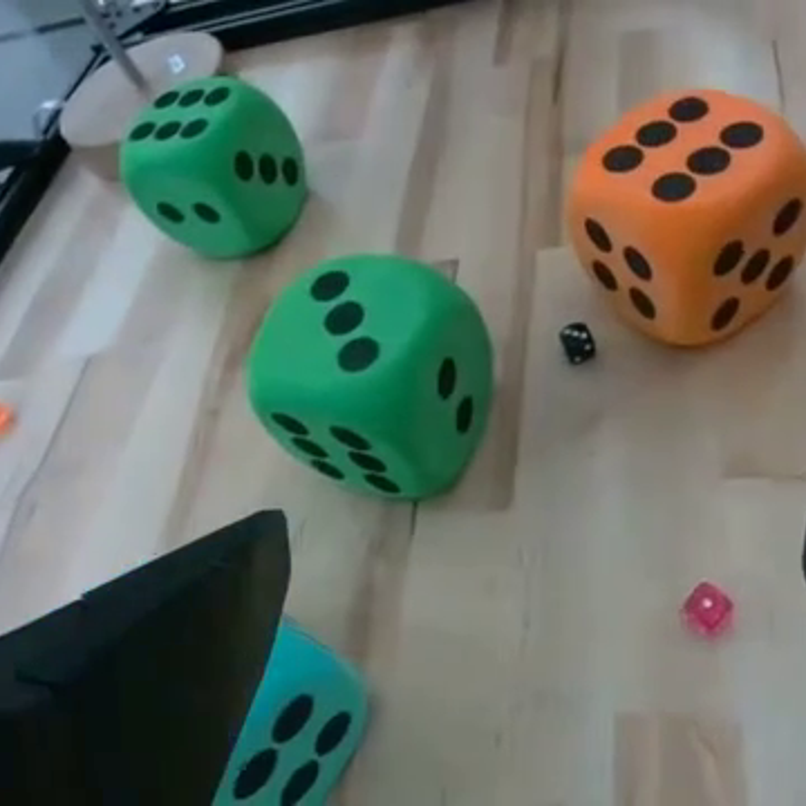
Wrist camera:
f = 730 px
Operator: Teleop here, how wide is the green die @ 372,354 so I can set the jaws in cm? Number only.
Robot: 10
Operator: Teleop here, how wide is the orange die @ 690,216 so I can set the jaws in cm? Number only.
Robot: 10
